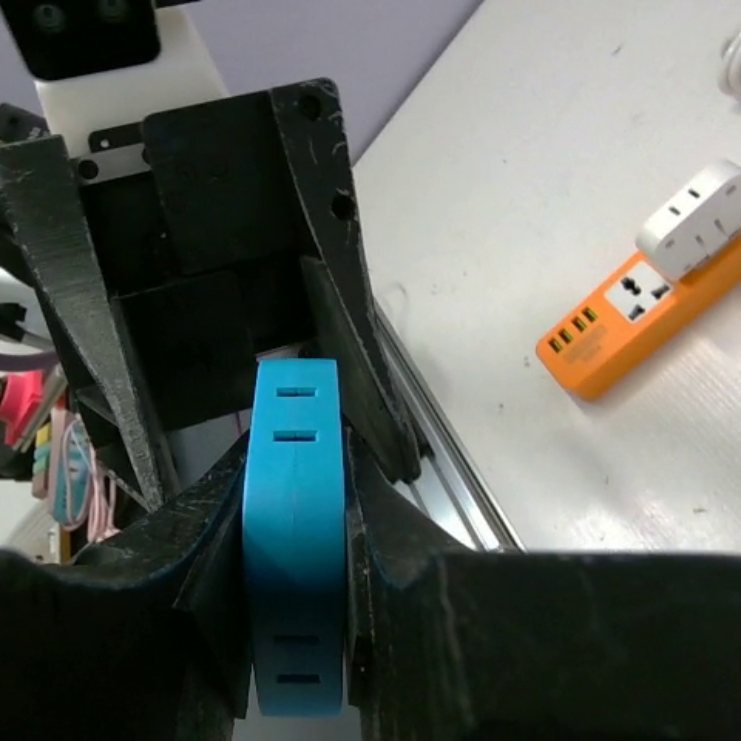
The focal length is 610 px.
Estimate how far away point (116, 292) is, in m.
0.188
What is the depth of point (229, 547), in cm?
9.7
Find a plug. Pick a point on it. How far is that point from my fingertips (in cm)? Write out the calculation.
Where the fingertips would meet: at (302, 443), depth ~ 14.9 cm
Plug: at (298, 541), depth ~ 9.3 cm
Forward = object depth - fingertip depth = 9.3 - 14.9 = -5.6 cm
Right of the fingertips ~ 0.1 cm
Down from the fingertips ~ 0.8 cm
Distance = sqrt(forward**2 + right**2 + down**2) = sqrt((-5.6)**2 + 0.1**2 + 0.8**2) = 5.7 cm
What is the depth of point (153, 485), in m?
0.141
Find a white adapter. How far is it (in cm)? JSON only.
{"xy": [698, 216], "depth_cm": 33.8}
